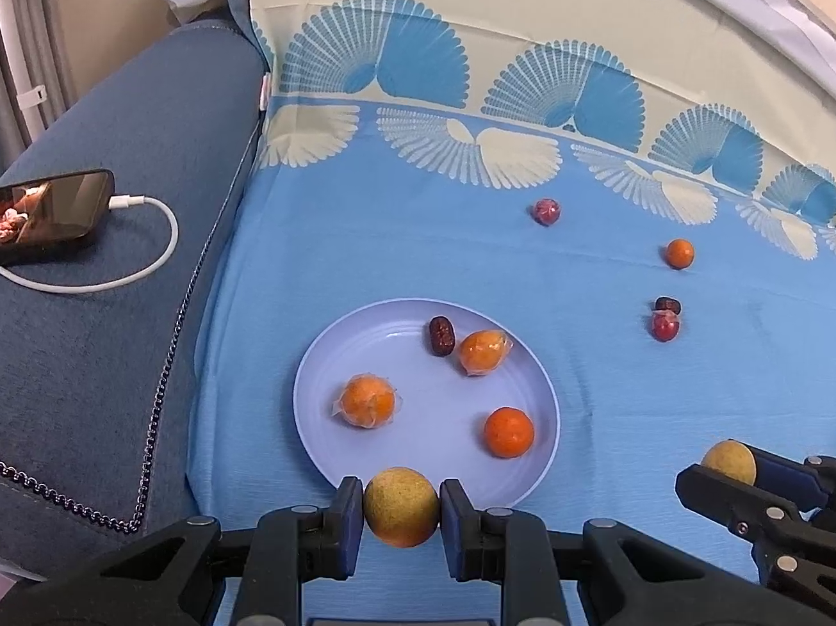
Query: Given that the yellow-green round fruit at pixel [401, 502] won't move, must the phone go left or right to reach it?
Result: right
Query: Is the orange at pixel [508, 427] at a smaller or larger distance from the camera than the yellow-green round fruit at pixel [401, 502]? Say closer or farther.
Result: farther
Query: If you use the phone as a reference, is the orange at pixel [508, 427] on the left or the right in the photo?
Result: right
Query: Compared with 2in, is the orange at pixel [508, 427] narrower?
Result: yes
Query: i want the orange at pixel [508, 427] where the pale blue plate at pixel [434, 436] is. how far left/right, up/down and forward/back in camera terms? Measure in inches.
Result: left: 2.0in, then down: 0.3in, then forward: 0.6in
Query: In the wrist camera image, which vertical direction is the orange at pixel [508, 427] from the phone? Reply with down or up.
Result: down
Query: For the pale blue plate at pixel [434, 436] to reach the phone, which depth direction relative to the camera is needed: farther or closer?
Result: closer
